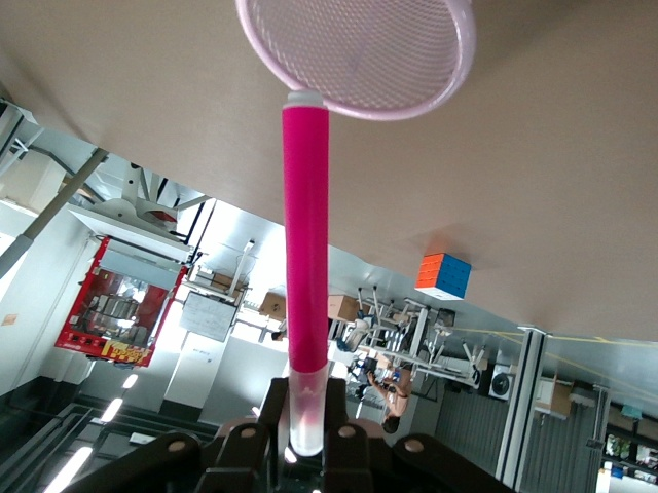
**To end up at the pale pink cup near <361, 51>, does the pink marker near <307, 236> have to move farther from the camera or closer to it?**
Farther.

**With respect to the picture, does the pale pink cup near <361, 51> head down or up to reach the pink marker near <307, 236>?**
Down.

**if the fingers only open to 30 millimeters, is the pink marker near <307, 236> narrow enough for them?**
Yes.

